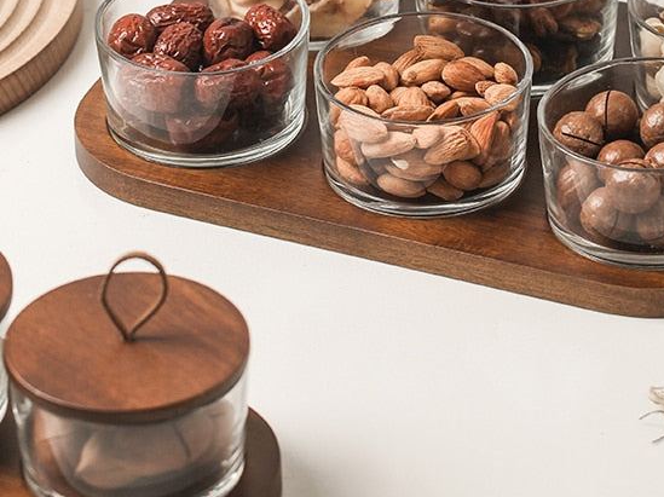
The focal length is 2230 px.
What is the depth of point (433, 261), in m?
0.938
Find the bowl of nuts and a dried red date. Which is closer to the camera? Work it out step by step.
Bowl of nuts: pixel (646, 167), depth ≈ 90.1 cm
Dried red date: pixel (182, 13), depth ≈ 100.1 cm
Compare the depths: 90.1 < 100.1
Closer to the camera: bowl of nuts
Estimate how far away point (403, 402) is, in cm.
87.2
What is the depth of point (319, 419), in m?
0.864
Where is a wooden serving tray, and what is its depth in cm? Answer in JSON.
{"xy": [467, 236], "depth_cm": 94.4}
